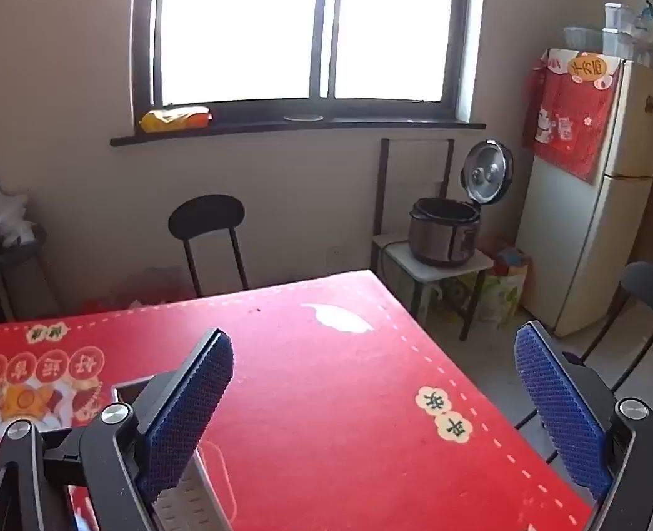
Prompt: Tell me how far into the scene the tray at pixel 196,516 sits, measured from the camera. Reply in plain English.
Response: The estimated depth of the tray at pixel 196,516 from the camera is 0.37 m.

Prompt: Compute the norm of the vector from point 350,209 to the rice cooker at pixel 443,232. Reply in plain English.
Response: Point 350,209 and the rice cooker at pixel 443,232 are 0.42 m apart.

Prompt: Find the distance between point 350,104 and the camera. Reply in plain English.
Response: In this image, the depth of point 350,104 is roughly 1.53 m.

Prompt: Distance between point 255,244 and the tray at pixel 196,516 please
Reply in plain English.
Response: The real-world distance between point 255,244 and the tray at pixel 196,516 is approximately 1.23 m.

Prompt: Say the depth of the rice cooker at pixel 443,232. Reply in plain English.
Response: The camera sees the rice cooker at pixel 443,232 at a depth of 1.37 m.

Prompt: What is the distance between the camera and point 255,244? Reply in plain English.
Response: The z-distance from the camera to point 255,244 is 1.53 m.

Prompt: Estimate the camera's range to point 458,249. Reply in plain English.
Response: Point 458,249 lies at roughly 1.40 m from the camera.

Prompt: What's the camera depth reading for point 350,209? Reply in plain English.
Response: Along the camera's viewing axis, point 350,209 is 1.62 m out.

